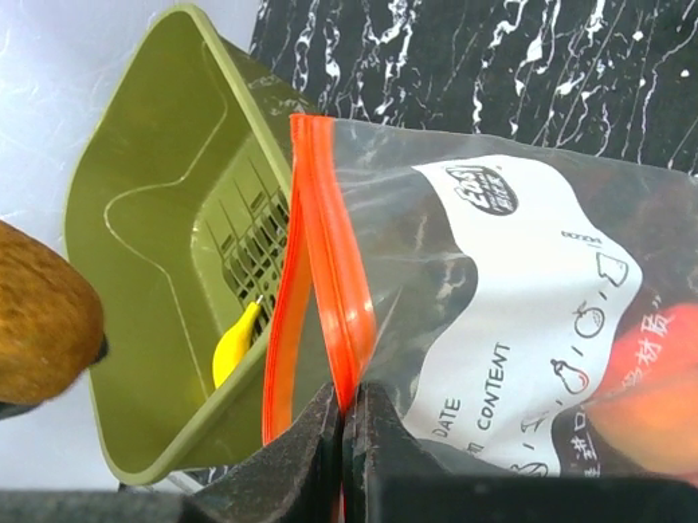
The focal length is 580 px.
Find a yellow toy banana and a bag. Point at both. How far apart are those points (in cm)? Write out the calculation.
Yellow toy banana: pixel (222, 354), depth ~ 57.2 cm
Bag: pixel (581, 309), depth ~ 17.4 cm
Gap in the image plane ~ 21.7 cm
Depth gap = 57.2 - 17.4 = 39.8 cm
Straight-line distance = sqrt(gap in the image plane**2 + depth gap**2) = sqrt(21.7**2 + 39.8**2) = 45.3 cm
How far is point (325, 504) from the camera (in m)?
0.101
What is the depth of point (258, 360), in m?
0.350
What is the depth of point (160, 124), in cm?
60.0
